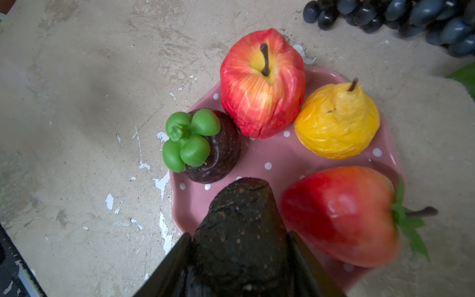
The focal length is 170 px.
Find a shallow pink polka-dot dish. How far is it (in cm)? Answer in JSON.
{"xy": [276, 159], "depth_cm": 16.0}
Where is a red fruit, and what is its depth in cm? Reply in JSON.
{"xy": [261, 98], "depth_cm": 10.4}
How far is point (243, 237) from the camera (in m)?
0.07
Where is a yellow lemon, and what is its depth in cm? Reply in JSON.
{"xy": [337, 122], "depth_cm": 10.8}
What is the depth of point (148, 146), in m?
0.21
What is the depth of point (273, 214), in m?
0.09
